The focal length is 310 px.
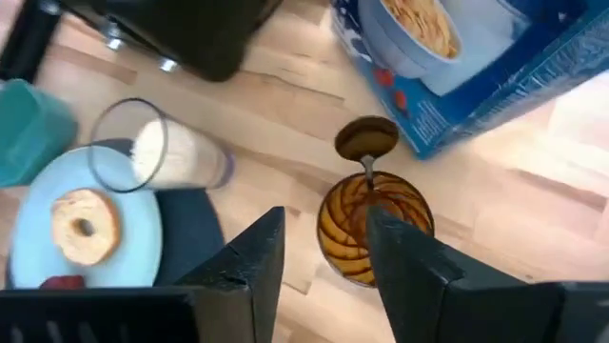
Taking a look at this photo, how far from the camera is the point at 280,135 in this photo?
1.289 ft

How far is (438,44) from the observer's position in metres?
0.224

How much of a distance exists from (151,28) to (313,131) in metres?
0.200

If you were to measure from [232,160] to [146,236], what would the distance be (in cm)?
15.8

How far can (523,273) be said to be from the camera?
306 millimetres

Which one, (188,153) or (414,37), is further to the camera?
(188,153)

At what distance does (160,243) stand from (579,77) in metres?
0.430

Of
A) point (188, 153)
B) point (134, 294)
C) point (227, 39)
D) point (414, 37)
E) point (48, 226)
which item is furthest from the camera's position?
point (48, 226)

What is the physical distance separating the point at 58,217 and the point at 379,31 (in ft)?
1.603

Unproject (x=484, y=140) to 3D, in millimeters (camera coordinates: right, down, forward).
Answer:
(191, -32, 328)

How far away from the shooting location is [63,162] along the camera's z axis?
47.3 cm

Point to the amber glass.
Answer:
(344, 227)

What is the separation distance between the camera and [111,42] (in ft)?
1.374

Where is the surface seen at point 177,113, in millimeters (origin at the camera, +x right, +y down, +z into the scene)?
(-178, -80, 439)

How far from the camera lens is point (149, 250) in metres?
0.412

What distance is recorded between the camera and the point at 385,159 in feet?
1.164

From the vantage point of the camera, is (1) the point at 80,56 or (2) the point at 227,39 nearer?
(2) the point at 227,39

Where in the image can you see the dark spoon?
(366, 143)

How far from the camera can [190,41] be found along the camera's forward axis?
335mm
